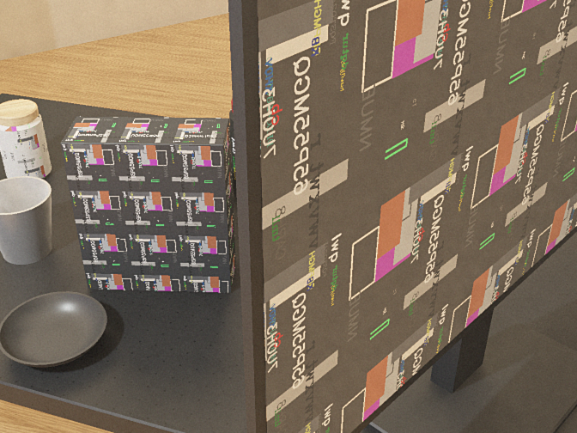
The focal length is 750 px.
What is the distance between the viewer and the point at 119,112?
1261mm

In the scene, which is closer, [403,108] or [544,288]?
[403,108]

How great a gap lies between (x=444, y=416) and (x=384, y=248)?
28.8cm

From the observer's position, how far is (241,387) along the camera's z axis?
2.444 feet

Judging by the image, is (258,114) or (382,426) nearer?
(258,114)

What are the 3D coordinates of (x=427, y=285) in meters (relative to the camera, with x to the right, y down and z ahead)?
(0.102, 0.051, 0.557)

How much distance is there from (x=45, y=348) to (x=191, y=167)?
247 millimetres

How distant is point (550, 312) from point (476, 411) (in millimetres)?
191

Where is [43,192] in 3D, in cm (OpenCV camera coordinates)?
(-30.6, -2.9, 92.0)

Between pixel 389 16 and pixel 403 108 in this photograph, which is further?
pixel 403 108

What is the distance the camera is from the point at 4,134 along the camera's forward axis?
3.338ft

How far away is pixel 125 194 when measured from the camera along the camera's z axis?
79.4 centimetres

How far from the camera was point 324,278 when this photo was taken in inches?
17.38

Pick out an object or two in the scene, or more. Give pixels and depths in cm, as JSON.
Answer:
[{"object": "bowl", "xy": [51, 329], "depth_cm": 80.6}, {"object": "jar", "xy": [21, 139], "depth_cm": 102.3}, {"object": "box", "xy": [153, 202], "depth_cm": 79.9}, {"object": "cup", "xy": [23, 227], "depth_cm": 87.0}]

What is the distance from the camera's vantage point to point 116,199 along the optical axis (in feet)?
2.619

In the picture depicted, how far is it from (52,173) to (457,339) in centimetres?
68.1

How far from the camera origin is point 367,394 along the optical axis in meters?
0.552

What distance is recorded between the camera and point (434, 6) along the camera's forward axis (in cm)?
41.6
